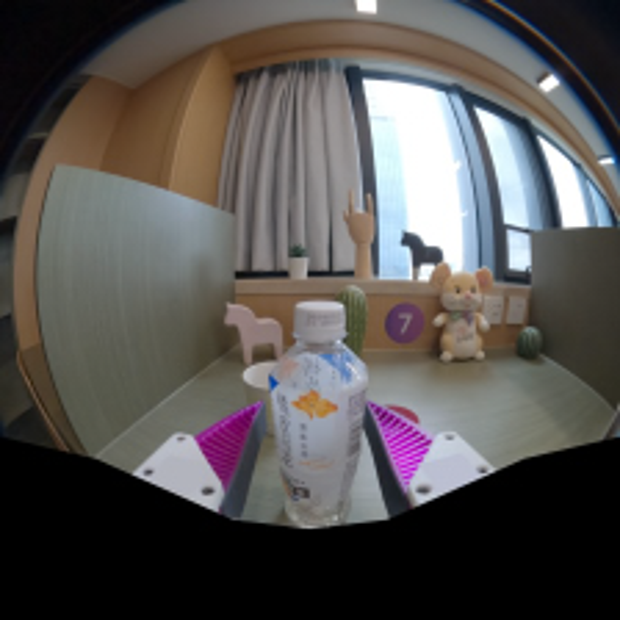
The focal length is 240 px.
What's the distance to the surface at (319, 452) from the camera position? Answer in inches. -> 5.1in
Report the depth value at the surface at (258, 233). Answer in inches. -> 35.1in
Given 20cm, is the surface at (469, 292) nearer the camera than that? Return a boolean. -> false
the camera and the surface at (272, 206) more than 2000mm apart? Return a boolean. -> false
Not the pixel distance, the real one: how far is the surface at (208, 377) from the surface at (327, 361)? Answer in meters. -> 0.453m
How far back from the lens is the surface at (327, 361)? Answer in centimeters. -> 13.0cm
